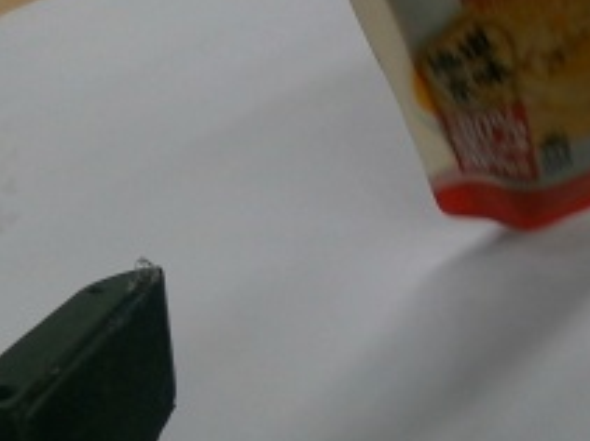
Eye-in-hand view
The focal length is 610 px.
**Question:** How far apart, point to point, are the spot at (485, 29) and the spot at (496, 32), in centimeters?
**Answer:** 0.3 centimeters

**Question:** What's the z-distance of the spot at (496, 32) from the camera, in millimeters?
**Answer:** 138 millimeters

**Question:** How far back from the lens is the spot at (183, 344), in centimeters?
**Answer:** 20.6 centimeters

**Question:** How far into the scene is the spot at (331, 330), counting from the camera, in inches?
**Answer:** 7.8 inches

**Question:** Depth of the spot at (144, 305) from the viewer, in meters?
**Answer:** 0.088 meters

